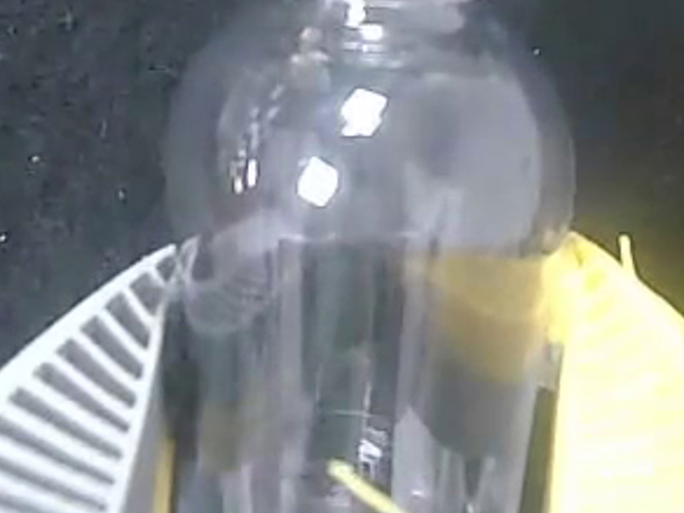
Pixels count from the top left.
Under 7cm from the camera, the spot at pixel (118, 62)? no
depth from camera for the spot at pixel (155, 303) 11.7cm
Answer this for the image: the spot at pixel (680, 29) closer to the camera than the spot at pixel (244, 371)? no
